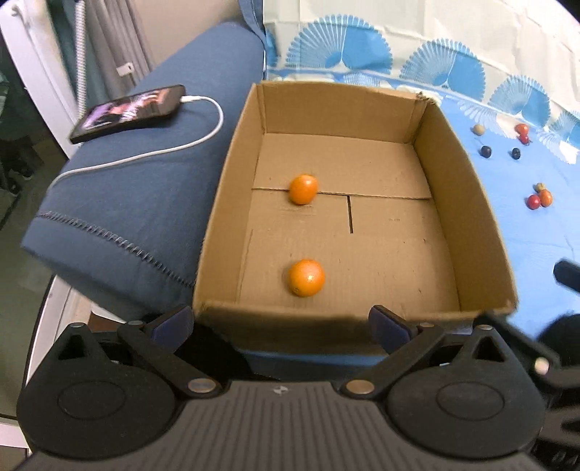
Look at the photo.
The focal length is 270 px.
Operator: Report the point-to-point distance between the spot at pixel <457, 86> and the box at <460, 203>. Reply in plain English.
Robot: The direct distance between the spot at pixel <457, 86> and the box at <460, 203> works out to 53.2 centimetres.
Operator: Find which of the spot at pixel <457, 86> and the box at <460, 203> lies farther from the camera. Reply in plain English.
Robot: Comparing the spot at pixel <457, 86> with the box at <460, 203>, the object at greater depth is the spot at pixel <457, 86>.
Operator: Identify whichever of the spot at pixel <443, 137> and the spot at pixel <95, 81> lies farther from the camera. Reply in plain English.
Robot: Ranking the spot at pixel <443, 137> and the spot at pixel <95, 81> by depth, the farther comes out as the spot at pixel <95, 81>.
Operator: Measure the straight-line distance from the spot at pixel <443, 137> to the spot at pixel <225, 107>. Reply in plain English.
Robot: The vector from the spot at pixel <443, 137> to the spot at pixel <225, 107> has a length of 31.9 centimetres.
Operator: Let me know the depth of the spot at pixel <225, 107>. Reply in plain English.
Robot: The distance from the camera to the spot at pixel <225, 107> is 34.8 centimetres.
